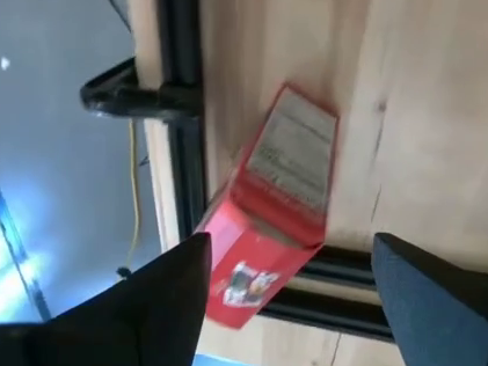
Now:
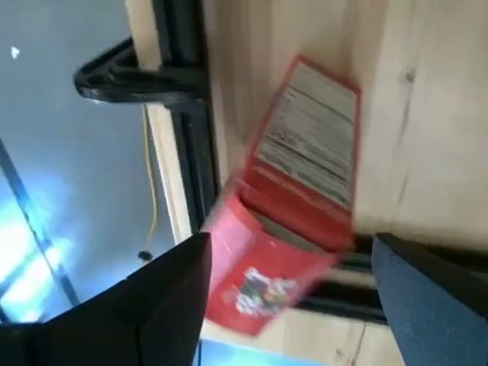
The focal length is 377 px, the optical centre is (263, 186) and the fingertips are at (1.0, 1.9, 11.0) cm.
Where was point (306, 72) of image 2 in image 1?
[292, 98]
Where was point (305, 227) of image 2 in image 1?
[287, 226]
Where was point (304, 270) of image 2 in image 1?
[285, 264]
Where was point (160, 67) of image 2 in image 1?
[160, 86]
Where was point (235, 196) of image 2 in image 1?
[229, 197]
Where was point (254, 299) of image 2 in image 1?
[240, 290]
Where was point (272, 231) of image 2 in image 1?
[259, 228]
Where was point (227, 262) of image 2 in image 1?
[221, 257]
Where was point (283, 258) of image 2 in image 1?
[268, 253]
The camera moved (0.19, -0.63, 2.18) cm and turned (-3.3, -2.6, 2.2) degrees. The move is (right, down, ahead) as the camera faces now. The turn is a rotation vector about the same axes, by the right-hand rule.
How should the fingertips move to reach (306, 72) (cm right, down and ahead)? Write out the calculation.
Match in image 1: (292, 98)
Lens distortion: small
With the camera's turn undone = (292, 98) rotated by (3.3, 2.6, -2.2) degrees = (306, 73)
Shift in y = 73 - 72 = 1 px, too small to triangulate
Depth ~ 19.0 cm
Right of the camera = (x - centre x) * depth / focal length = (306 - 263) * 19.0 / 377 = 2.2 cm
Down from the camera = (y - centre y) * depth / focal length = (72 - 186) * 19.0 / 377 = -5.7 cm
Offset = (right, down, depth) - fingertips = (2.2, -5.7, 19.0) - (1.0, 1.9, 11.0) = (1.2, -7.6, 8.0) cm
Is that point where the fingertips would close? no
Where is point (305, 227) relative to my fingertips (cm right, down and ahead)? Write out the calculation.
Match in image 1: (287, 226)
Lens distortion: small
With the camera's turn undone = (287, 226) rotated by (3.3, 2.6, -2.2) degrees = (305, 203)
Shift in y = 203 - 227 = -24 px
Pixels from centre = 203 - 186 = 17 px
Depth = (focal length * move down - pixels from centre * move ahead) / shift = (377 * (-0.63) - 17 * 2.18) / (-24) = (-237.51 - 37.06) / (-24) = -274.57 / (-24) = 11.4 cm
Right of the camera = (x - centre x) * depth / focal length = (305 - 263) * 11.4 / 377 = 1.3 cm
Down from the camera = (y - centre y) * depth / focal length = (227 - 186) * 11.4 / 377 = 1.2 cm
Offset = (right, down, depth) - fingertips = (1.3, 1.2, 11.4) - (1.0, 1.9, 11.0) = (0.3, -0.7, 0.4) cm
Is that point where the fingertips would close? maybe
